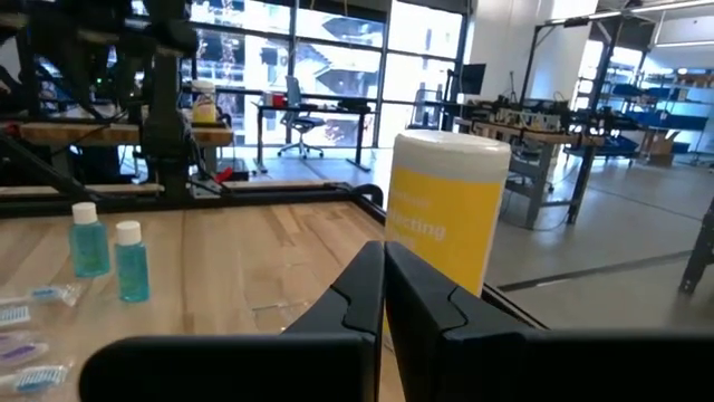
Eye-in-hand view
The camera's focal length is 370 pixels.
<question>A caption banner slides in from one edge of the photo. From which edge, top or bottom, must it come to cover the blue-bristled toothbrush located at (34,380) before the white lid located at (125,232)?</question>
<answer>bottom</answer>
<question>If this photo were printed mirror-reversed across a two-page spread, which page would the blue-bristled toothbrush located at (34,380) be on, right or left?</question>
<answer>right</answer>
